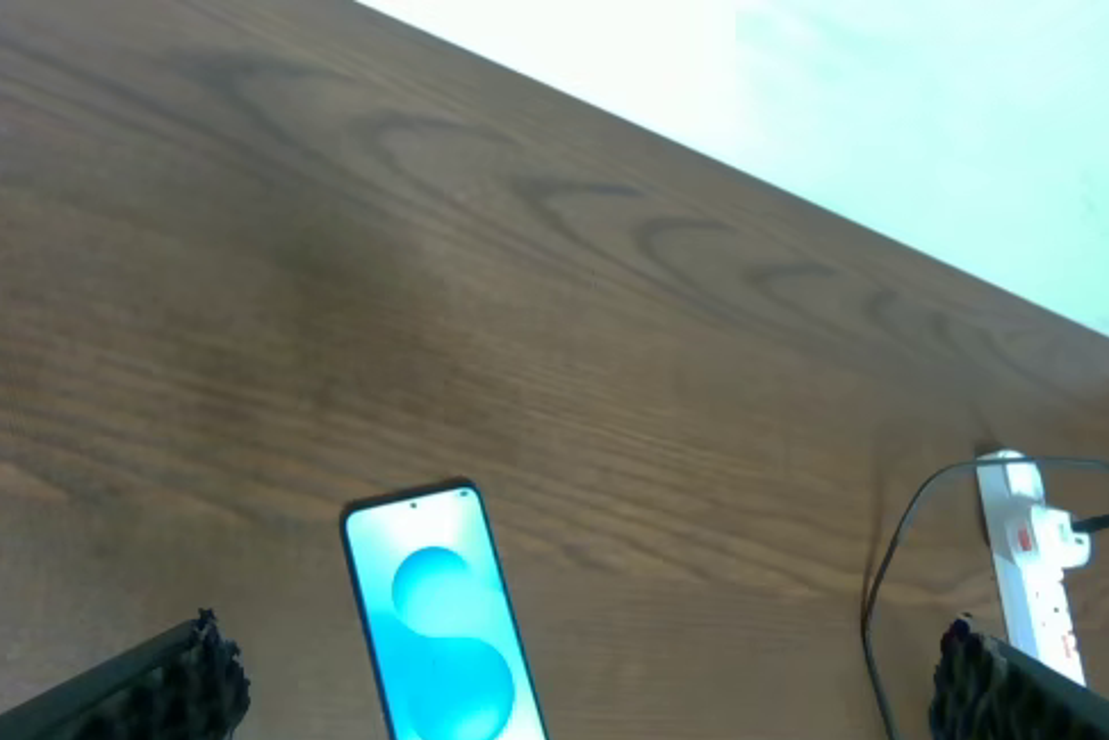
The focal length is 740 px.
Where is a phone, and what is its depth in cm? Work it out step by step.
Pixel: (456, 684)
Edges: (374, 669), (518, 633)
Apparent span = √((518 - 374)² + (669 - 633)²) = 148 px
Physical span ≈ 7.4 cm
Depth = focal length × physical span / apparent span = 740 × 7.4 / 148 = 37.0 cm
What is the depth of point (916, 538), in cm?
58.6
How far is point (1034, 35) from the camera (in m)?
0.506
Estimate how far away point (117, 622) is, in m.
0.314
